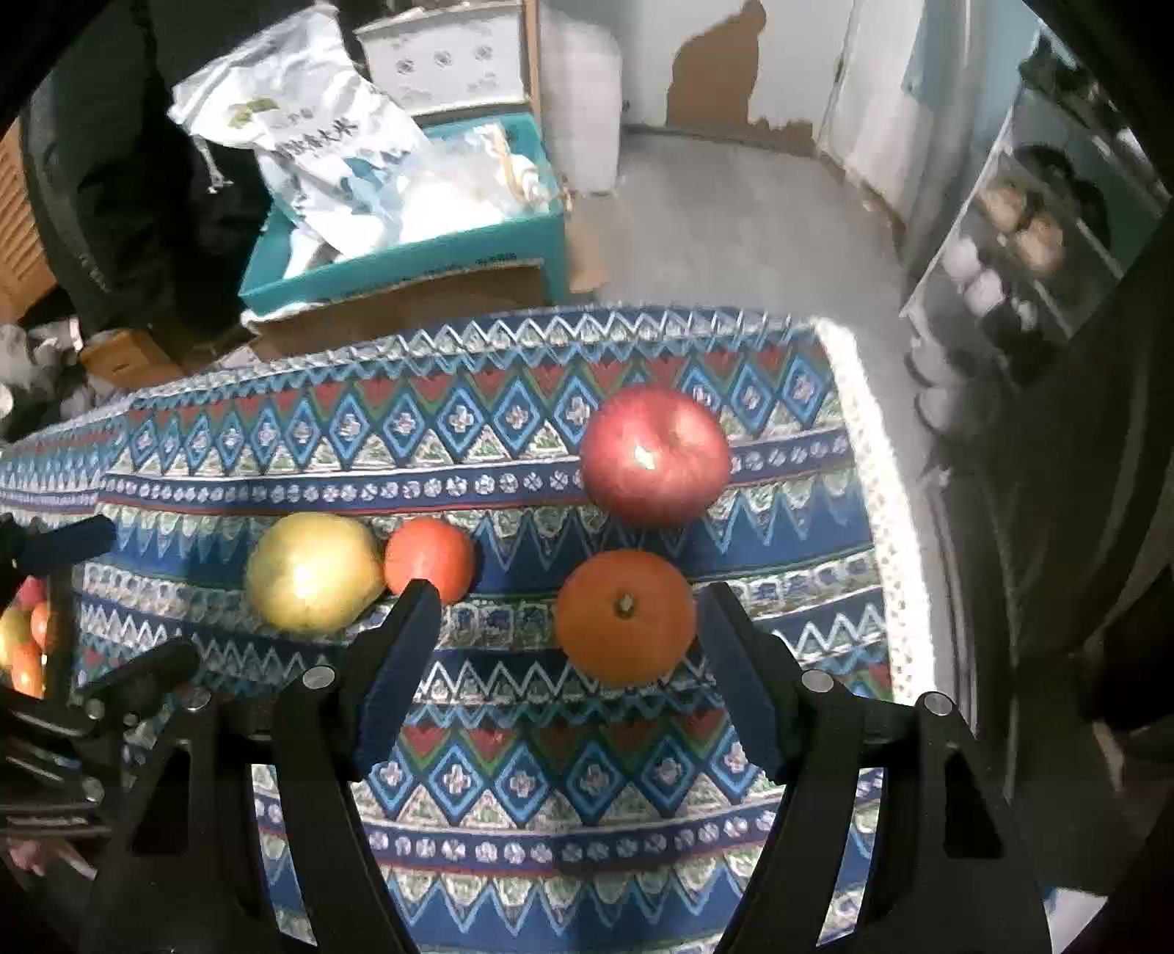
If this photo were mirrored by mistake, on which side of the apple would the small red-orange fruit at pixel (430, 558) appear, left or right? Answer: Right.
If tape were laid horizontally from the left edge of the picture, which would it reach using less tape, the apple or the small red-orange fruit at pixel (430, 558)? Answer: The small red-orange fruit.
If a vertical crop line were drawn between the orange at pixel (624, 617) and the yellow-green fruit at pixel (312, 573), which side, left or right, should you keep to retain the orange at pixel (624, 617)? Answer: Right.
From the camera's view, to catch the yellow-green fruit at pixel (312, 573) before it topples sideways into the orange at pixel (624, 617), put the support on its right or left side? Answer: Right.
